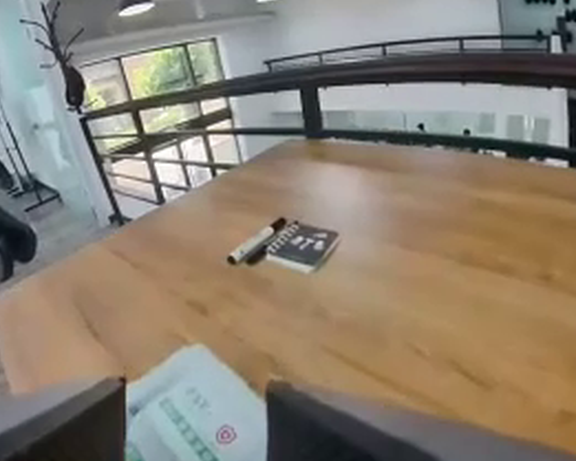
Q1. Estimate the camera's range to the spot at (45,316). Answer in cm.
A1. 43.7 cm

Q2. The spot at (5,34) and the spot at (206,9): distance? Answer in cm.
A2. 365.2 cm

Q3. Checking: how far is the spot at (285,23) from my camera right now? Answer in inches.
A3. 243.2 in

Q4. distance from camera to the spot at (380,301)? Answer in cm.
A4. 42.4 cm

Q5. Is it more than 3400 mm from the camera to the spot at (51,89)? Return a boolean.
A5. false

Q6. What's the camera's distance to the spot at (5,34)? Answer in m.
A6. 1.931 m

